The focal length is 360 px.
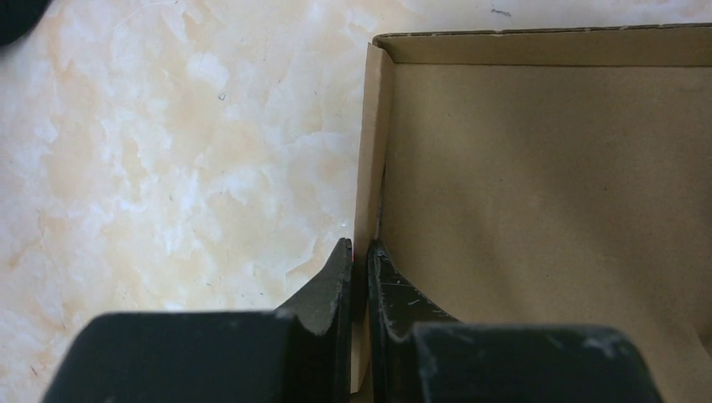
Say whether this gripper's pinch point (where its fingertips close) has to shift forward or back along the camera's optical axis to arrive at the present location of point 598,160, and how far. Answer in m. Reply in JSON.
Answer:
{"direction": "back", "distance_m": 0.020}

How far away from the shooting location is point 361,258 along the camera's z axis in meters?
0.126

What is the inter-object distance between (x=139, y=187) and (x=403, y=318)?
0.617 ft

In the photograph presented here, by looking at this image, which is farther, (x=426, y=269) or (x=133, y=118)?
(x=133, y=118)

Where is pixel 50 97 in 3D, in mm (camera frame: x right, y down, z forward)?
(-188, -63, 216)

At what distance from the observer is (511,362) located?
3.1 cm

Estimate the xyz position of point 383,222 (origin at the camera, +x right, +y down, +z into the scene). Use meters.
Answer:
(0.009, 0.009, 0.158)

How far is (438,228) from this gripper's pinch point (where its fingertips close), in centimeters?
3.3

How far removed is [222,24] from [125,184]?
0.107m

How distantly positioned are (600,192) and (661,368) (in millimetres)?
69

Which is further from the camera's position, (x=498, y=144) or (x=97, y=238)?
(x=97, y=238)

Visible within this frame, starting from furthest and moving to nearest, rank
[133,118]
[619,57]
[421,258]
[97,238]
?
[97,238] → [133,118] → [421,258] → [619,57]

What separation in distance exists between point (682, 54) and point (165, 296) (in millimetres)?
255

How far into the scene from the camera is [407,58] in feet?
0.466

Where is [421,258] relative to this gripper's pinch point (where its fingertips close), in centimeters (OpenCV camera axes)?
(2.6, 0.5, 0.6)

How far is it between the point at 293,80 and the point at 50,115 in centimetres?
16.9

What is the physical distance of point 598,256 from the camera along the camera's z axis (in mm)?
133

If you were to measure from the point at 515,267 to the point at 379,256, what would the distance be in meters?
0.060

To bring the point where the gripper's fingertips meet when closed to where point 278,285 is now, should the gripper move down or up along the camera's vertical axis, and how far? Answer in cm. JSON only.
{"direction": "down", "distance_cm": 2.3}

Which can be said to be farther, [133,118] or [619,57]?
[133,118]

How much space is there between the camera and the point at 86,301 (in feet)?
0.757

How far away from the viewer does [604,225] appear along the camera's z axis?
0.131m

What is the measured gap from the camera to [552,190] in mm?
135

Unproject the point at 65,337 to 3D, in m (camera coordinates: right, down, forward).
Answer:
(-0.201, 0.092, 0.243)

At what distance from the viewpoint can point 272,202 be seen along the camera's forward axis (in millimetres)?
175

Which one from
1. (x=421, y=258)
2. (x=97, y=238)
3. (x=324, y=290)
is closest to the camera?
(x=324, y=290)

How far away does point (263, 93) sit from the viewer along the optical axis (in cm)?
16.9
